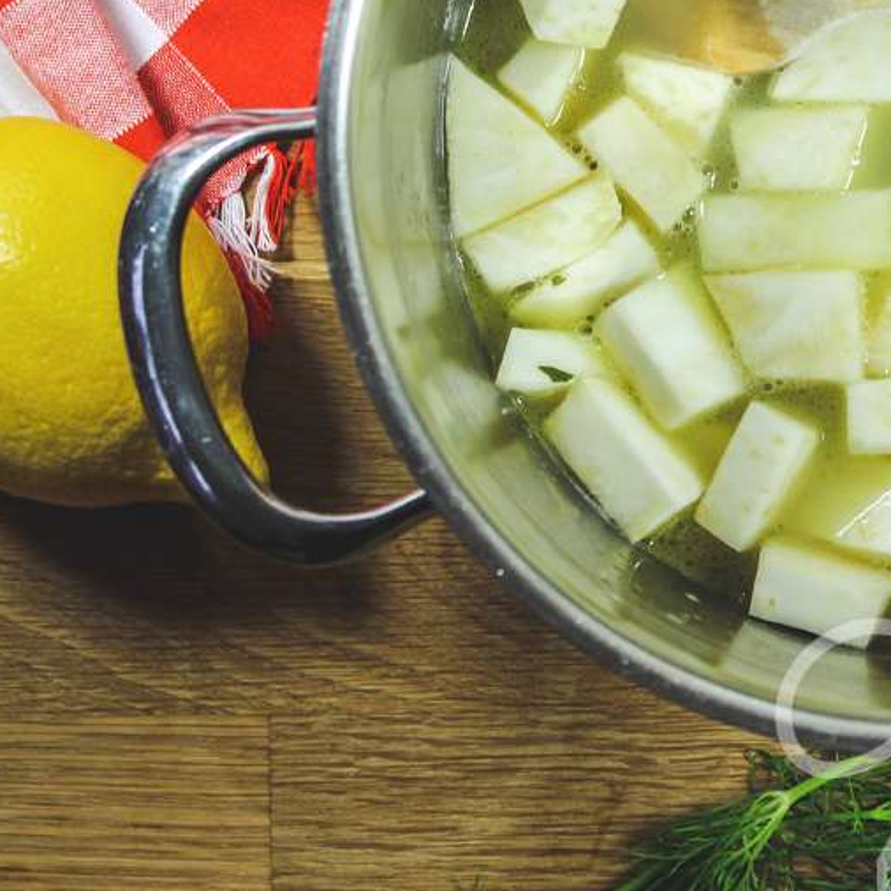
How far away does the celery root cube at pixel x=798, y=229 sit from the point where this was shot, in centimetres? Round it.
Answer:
roughly 49 cm
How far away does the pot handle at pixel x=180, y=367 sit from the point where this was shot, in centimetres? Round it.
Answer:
roughly 42 cm
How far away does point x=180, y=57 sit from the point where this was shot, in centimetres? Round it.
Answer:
roughly 51 cm
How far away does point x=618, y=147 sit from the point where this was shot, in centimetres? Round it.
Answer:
roughly 49 cm
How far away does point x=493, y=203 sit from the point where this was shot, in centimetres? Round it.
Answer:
roughly 50 cm
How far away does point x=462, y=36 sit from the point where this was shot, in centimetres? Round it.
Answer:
roughly 51 cm
